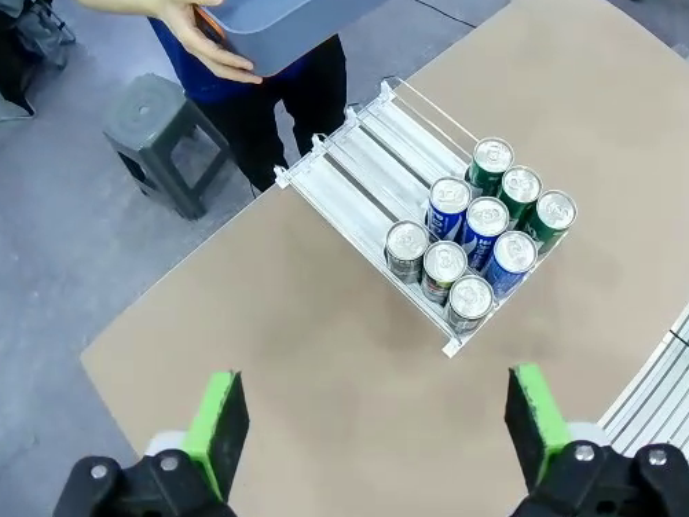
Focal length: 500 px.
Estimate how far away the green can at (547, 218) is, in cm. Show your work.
Real size ~ 4.6 cm
Opposite edges: (535, 207), (563, 232)
Apparent size = sqrt((563 - 535)**2 + (232 - 207)**2) = 38 px
Distance = focal length * real size / apparent size = 500 * 4.6 / 38 = 60.5 cm
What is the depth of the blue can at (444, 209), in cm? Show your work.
Real size ~ 4.3 cm
Opposite edges: (430, 208), (465, 211)
Apparent size = sqrt((465 - 430)**2 + (211 - 208)**2) = 35 px
Distance = focal length * real size / apparent size = 500 * 4.3 / 35 = 61.4 cm
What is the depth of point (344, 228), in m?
0.729
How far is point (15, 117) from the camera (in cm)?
196.5
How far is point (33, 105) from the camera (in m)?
2.002
